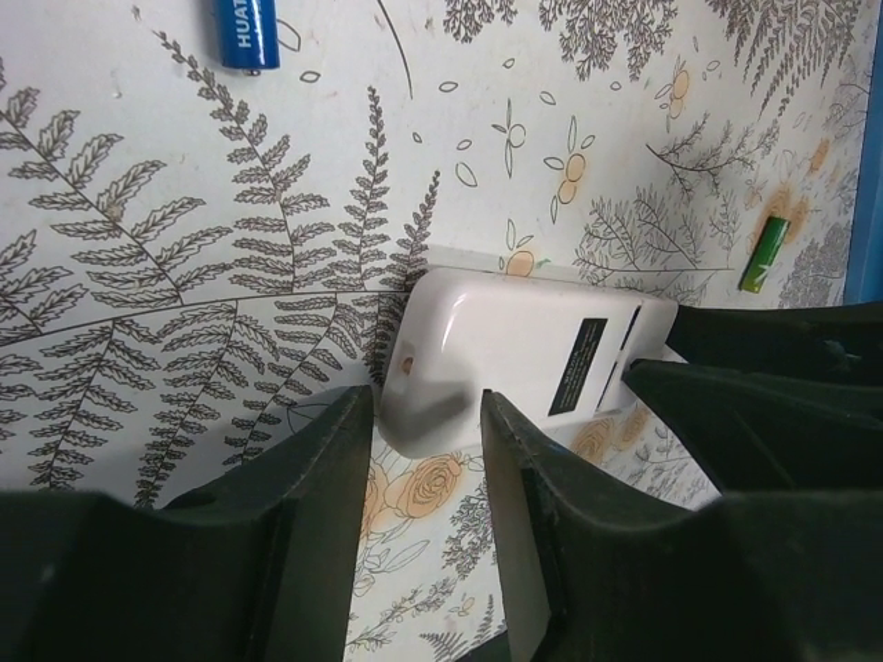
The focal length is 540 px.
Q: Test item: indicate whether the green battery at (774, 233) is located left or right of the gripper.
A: right
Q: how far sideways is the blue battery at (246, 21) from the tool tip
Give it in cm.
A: 3.0 to the left
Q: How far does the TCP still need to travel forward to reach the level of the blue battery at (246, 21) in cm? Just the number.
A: 1.6
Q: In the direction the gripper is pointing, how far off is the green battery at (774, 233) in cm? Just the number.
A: 15.4
